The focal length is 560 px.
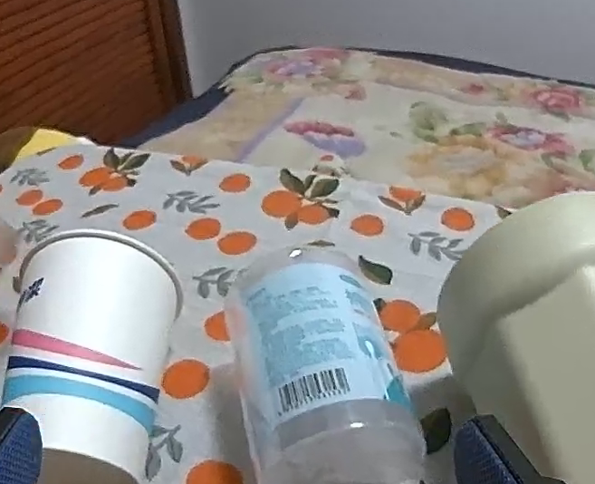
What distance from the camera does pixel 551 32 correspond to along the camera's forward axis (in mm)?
1774

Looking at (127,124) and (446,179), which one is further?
(127,124)

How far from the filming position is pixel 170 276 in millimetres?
216

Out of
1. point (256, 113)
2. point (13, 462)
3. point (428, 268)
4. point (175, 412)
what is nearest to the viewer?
point (13, 462)

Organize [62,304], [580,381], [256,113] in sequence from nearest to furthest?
[580,381]
[62,304]
[256,113]

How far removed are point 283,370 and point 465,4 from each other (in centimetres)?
199.1

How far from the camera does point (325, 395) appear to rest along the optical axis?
155 mm

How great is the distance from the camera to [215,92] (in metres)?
1.159

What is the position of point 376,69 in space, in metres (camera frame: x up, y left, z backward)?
(0.388, -0.181, -1.210)

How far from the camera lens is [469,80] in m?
1.193

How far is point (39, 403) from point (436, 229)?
0.226 meters

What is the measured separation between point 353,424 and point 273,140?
0.789m

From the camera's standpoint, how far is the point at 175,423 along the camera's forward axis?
0.209 meters

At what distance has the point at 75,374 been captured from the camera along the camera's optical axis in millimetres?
161

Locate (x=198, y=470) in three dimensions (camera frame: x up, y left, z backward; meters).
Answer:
(-0.085, 0.035, -0.192)

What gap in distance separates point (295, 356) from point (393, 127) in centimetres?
88.9

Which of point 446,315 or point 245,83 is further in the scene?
point 245,83

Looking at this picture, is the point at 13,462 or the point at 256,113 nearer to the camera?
the point at 13,462

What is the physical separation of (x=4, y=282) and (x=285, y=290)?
18.6 cm

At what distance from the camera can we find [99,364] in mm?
167

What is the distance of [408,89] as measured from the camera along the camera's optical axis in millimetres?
1146

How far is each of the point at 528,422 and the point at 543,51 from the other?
202.8 cm

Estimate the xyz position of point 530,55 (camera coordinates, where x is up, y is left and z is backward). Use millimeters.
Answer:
(685, -868, -1856)
